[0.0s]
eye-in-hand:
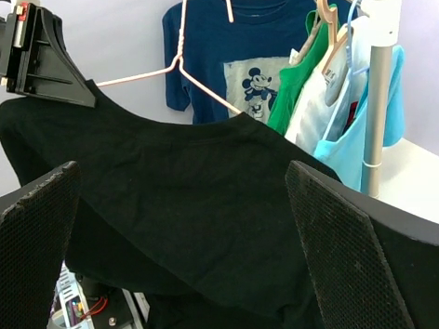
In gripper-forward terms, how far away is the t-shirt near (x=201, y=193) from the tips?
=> Roughly 12 centimetres
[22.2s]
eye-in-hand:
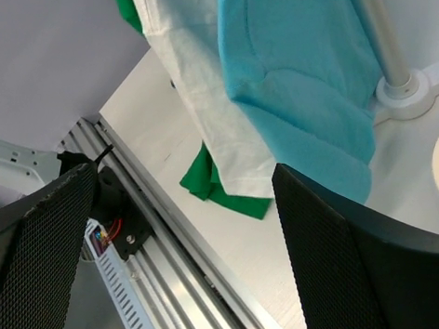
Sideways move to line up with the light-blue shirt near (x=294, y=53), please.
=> 8 centimetres to the right
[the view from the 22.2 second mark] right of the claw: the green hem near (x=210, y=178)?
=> Yes
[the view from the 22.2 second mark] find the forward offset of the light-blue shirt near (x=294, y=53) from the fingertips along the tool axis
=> Roughly 12 centimetres
